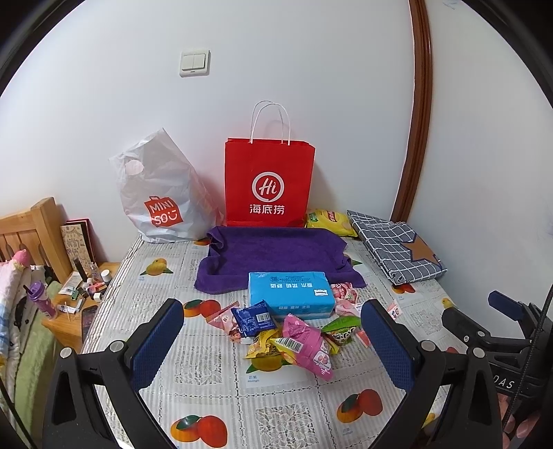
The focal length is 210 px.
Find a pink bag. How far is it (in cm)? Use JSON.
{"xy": [308, 345], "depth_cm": 26.8}
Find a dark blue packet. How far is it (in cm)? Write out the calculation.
Location: (254, 317)
Endpoints: (249, 306), (259, 332)
Apparent span = sqrt((259 - 249)**2 + (332 - 306)**2) = 28 px
Real span ~ 4.4 cm
Depth = focal length * real span / apparent span = 210 * 4.4 / 28 = 33.0 cm
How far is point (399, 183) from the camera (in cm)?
74.5
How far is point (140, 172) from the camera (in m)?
0.389
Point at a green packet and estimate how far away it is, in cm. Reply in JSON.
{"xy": [341, 330], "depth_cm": 32.1}
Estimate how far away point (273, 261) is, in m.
0.533
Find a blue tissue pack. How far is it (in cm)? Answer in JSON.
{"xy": [290, 288], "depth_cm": 37.9}
